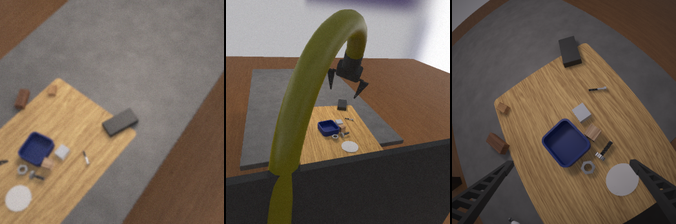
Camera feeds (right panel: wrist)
From where this photo was taken, how far away is the tray? In inches, please. No need to be exact. Tell me briefly.

The tray lies at roughly 16 inches from the camera.

lateral/vertical alignment correction for the coaster
In inches, please. No need to be exact. Answer in a sentence.

Relative to where the gripper currently aims, the coaster lies 5 inches to the right and 6 inches down.

Sideways distance, fingertips to the block at x=593, y=132? In inches, please. No need to be exact. Answer in a sentence.

The side offset from the fingertips to the block at x=593, y=132 works out to 2 inches to the right.

In this picture, the tray is left of the gripper or right? Answer in a sentence.

In the photo, the tray is found to the left of the gripper.

At what distance from the camera does the coaster appear? In inches, please. No need to be exact. Use a full sentence.

The distance between the camera and the coaster comes out to 13 inches.

